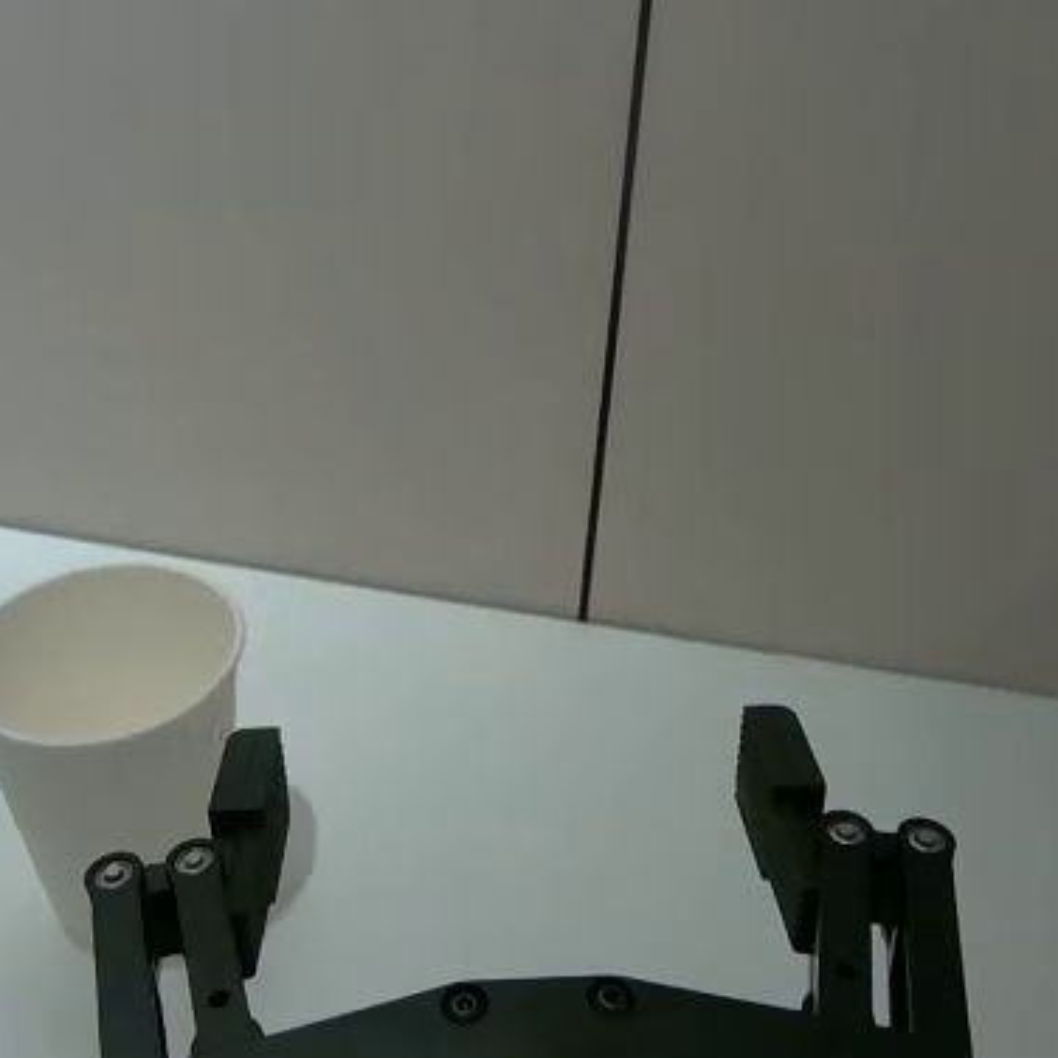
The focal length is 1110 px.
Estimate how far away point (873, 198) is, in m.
0.425
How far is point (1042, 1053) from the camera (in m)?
0.401
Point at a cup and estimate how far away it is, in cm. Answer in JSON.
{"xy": [94, 685], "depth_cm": 39.4}
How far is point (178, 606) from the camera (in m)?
0.395
